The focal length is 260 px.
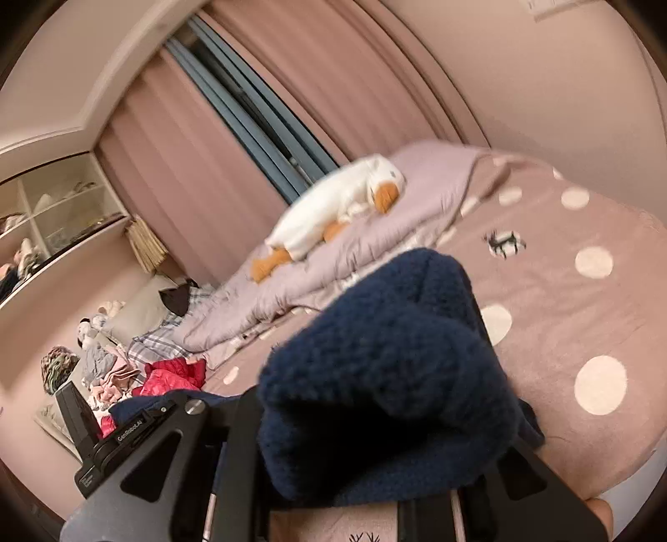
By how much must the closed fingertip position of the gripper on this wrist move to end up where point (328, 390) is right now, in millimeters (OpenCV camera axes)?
(-2, -14, -83)

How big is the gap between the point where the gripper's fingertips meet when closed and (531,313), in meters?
0.28

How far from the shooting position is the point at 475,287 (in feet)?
1.20

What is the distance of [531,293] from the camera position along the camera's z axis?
276mm

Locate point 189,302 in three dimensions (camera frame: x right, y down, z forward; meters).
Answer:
(-0.903, 0.187, 1.403)

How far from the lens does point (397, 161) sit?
1.07 meters

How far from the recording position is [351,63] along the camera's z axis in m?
1.03

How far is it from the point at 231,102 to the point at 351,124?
0.72 metres

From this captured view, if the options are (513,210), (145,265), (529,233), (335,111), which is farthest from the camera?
(145,265)

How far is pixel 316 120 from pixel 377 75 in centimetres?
43.2

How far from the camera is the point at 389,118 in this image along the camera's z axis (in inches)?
46.26

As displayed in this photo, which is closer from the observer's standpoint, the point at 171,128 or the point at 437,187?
the point at 437,187

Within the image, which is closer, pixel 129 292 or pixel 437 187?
pixel 437 187

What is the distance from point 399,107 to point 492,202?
0.96 meters

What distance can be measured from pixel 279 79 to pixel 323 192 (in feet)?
2.82

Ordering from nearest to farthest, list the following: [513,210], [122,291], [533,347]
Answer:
[533,347] → [513,210] → [122,291]

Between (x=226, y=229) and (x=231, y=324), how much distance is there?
86.4 cm

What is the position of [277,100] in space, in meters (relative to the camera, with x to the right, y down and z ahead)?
(-0.318, -0.954, 1.156)

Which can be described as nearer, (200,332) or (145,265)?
(200,332)

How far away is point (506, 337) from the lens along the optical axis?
0.26 metres

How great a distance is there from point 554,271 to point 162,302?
181.6 centimetres

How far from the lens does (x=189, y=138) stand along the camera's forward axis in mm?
1275

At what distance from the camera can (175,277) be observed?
1.77 meters

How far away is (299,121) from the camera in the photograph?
1.21m

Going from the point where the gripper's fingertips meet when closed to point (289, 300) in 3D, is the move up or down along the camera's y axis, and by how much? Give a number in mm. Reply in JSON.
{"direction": "down", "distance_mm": 46}

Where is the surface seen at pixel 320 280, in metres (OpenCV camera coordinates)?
(-0.039, 0.020, 0.695)

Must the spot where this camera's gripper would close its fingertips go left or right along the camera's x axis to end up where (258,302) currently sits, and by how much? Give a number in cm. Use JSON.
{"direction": "left", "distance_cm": 25.5}
